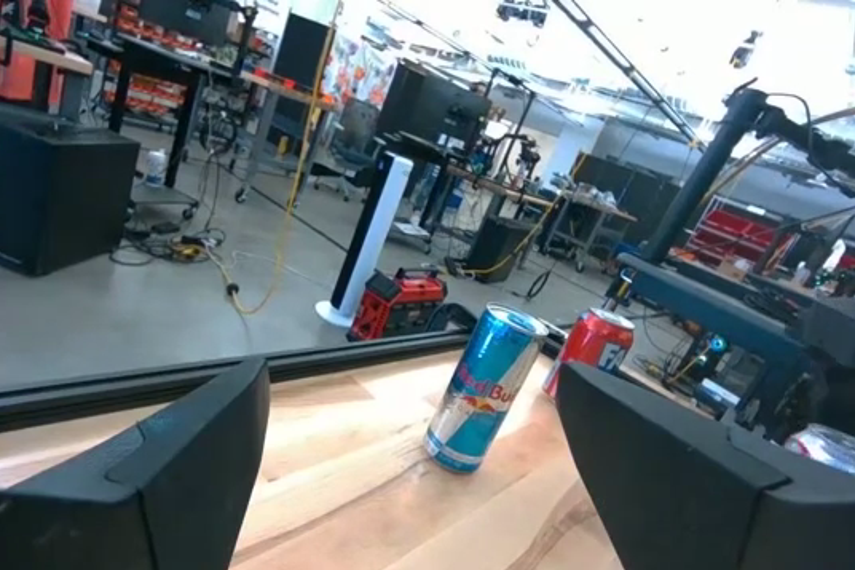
To point my fingers straight at the blue-and-silver can, up or down in my image?

down

How far sideways must you move the gripper to be aligned with the blue-and-silver can?

right: 76 mm

How far past the fingertips, in the pointing direction, is the blue-and-silver can?

about 245 mm

